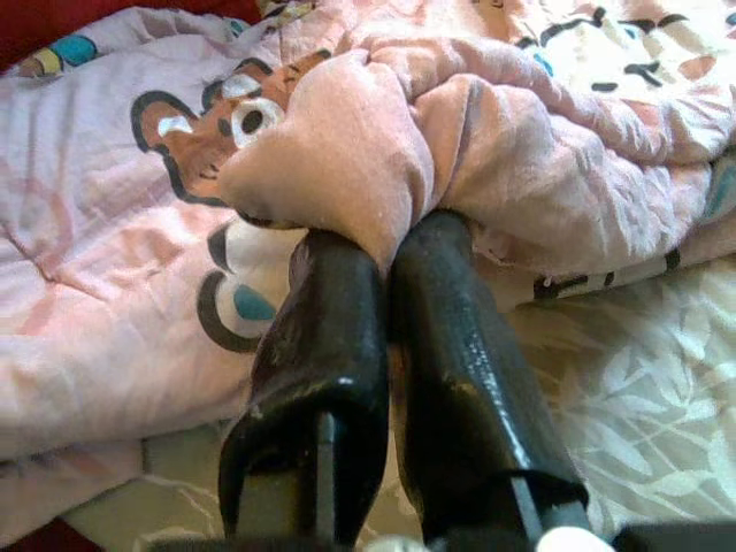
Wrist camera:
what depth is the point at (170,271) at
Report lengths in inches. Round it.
The camera is 10 in from the point at (170,271).
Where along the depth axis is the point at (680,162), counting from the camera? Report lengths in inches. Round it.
Looks like 9 in.
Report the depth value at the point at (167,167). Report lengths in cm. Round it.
37 cm or so.
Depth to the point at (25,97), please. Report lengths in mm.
That's 358 mm.
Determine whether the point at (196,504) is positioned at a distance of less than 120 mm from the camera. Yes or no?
no
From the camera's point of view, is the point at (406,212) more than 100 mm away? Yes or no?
no
